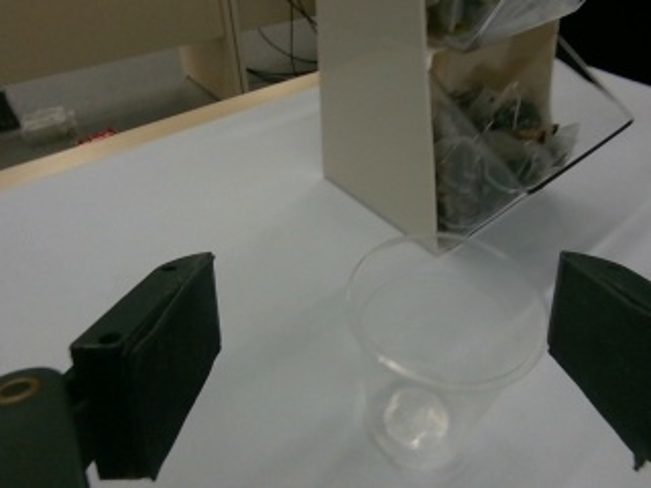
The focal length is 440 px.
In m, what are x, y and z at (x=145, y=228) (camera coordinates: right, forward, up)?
(-0.130, 0.326, 0.011)

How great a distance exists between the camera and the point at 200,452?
209 mm

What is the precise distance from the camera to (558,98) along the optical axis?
30.6cm

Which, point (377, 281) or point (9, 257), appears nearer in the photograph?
point (377, 281)

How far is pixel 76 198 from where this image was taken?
0.355m

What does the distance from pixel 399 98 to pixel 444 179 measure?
56 millimetres

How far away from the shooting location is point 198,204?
1.132 ft

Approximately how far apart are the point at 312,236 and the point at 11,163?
1721 millimetres

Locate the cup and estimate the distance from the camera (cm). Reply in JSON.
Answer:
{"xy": [444, 344], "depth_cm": 19.7}

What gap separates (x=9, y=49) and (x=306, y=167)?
4.402 feet

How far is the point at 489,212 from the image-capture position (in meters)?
0.260

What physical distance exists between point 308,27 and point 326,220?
2.092 m

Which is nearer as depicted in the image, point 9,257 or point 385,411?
point 385,411

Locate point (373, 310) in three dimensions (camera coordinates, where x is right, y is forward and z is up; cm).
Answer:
(2.0, 17.9, -2.7)

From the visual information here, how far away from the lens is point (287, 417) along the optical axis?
0.720 feet

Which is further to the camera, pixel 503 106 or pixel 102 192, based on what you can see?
pixel 102 192

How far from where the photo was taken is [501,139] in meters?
0.256

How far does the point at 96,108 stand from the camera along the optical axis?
6.171 feet
